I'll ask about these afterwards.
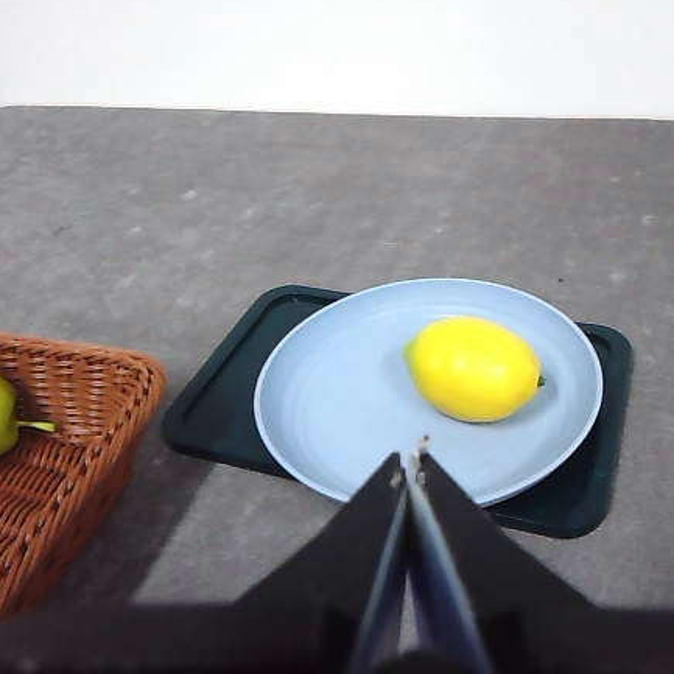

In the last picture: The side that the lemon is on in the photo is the right.
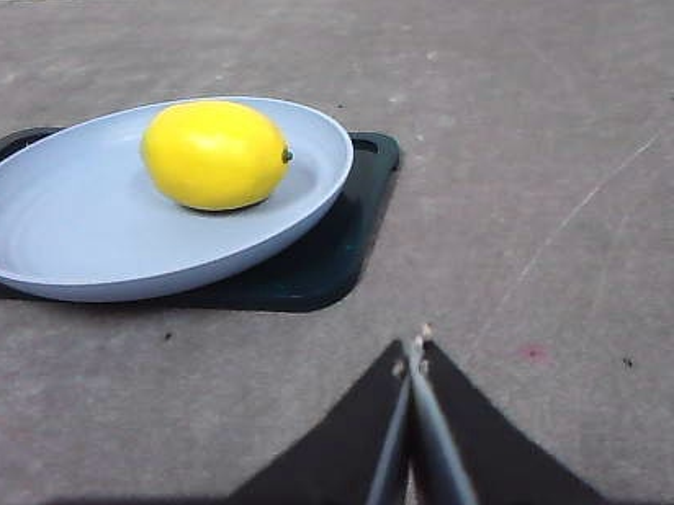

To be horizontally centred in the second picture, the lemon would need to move right.
